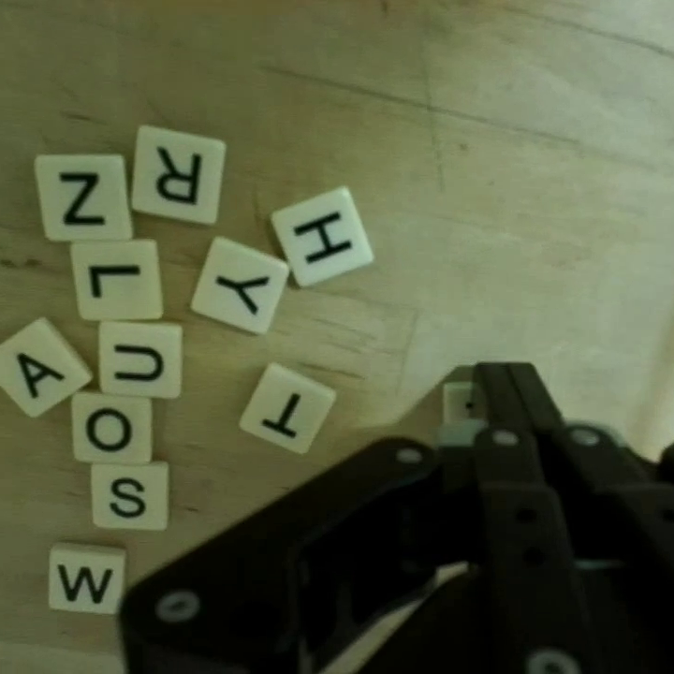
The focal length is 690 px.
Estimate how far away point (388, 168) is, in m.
0.16
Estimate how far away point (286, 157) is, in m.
0.15
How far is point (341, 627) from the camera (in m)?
0.11
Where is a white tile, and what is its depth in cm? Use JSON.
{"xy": [36, 368], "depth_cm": 16.3}
